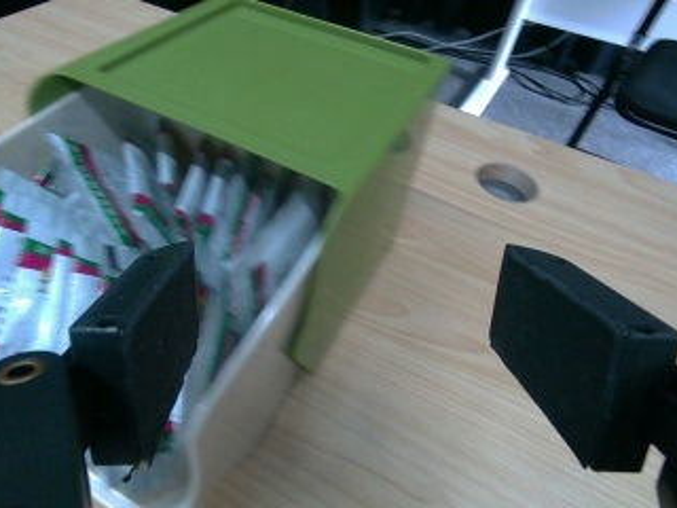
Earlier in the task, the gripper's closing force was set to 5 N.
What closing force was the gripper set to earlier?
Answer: The gripper's closing force was set to 5 N.
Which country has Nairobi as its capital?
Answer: Nairobi is the capital of Kenya.
What's the camera depth reading for the sachets at pixel (11, 276)? Give it in centimetres.
Answer: 16.3 centimeters
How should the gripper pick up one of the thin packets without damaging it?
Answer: Pinch it gently and lift it slowly so the wrapper doesn't tear.
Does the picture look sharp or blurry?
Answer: Somewhat blurry.
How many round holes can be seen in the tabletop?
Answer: There is one round hole in the tabletop.
If I drew a straight line from pixel (430, 248) to the lid at pixel (276, 81), how long would it be? Give it in centimetres.
Answer: 17.0 centimeters
